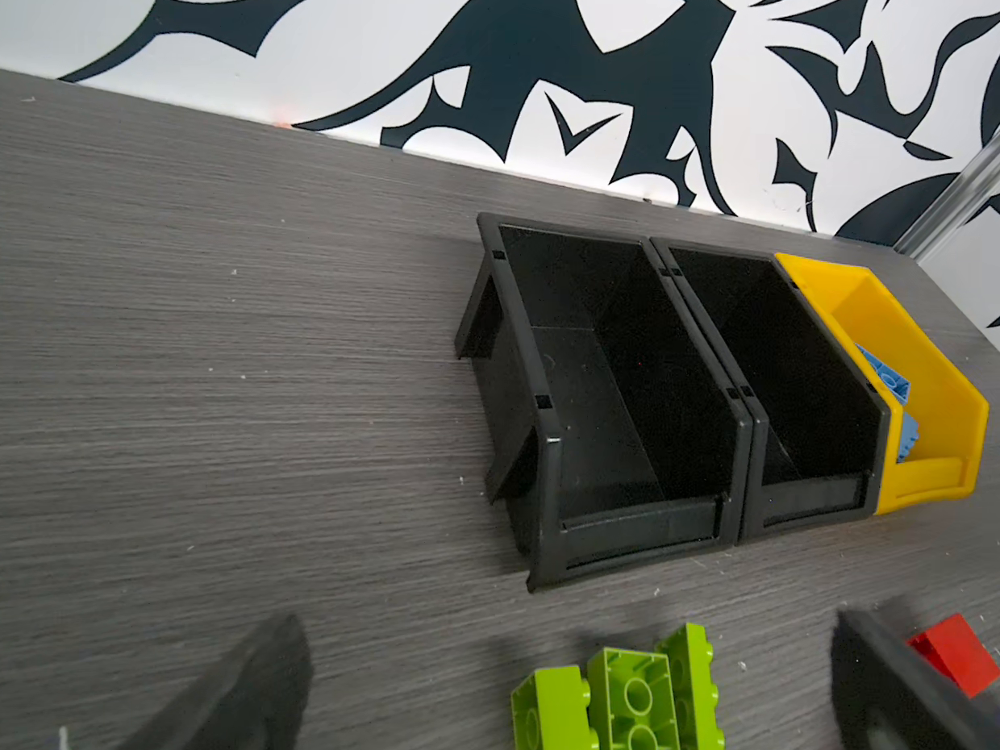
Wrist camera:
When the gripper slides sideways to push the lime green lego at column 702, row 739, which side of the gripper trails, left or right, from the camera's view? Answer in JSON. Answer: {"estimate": "left"}
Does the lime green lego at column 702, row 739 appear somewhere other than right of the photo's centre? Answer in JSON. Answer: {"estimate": "no"}
